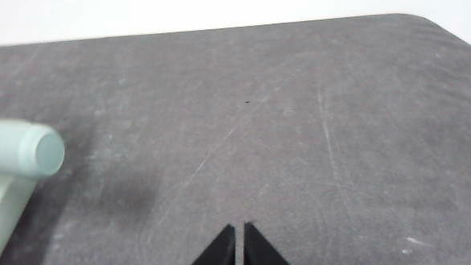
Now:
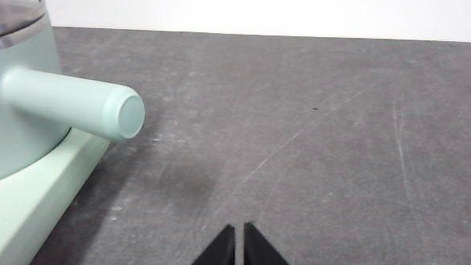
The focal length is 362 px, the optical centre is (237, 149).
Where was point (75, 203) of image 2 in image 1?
[15, 237]
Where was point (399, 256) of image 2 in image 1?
[330, 234]
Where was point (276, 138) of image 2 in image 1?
[212, 137]
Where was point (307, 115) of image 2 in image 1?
[240, 110]
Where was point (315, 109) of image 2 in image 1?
[247, 102]
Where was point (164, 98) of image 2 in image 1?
[96, 112]
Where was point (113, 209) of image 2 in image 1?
[54, 237]
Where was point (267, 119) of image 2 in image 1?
[202, 119]
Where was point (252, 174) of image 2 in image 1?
[191, 178]
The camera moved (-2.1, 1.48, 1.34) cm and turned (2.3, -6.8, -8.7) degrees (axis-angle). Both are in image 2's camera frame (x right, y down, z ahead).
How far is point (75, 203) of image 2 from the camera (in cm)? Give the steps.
In image 1: (15, 237)
Lens distortion: small
With the camera's turn undone = (15, 237) rotated by (-2.3, 6.8, 8.7) degrees = (58, 217)
Parallax in x = 58 - 75 = -17 px
Pixels from centre = 58 - 237 = -179 px
Depth = (focal length × move right - pixels from centre × move ahead) / parallax = (362 × (-2.1) - (-179) × 1.34) / (-17) = (-760.2 - (-239.86)) / (-17) = -520.34 / (-17) = 30.6 cm
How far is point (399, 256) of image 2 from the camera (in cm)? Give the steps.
In image 1: (330, 234)
Lens distortion: small
With the camera's turn undone = (330, 234) rotated by (-2.3, 6.8, 8.7) degrees = (363, 270)
Parallax in x = 363 - 399 = -36 px
Pixels from centre = 363 - 237 = 126 px
Depth = (focal length × move right - pixels from centre × move ahead) / parallax = (362 × (-2.1) - 126 × 1.34) / (-36) = (-760.2 - 168.84) / (-36) = -929.04 / (-36) = 25.8 cm
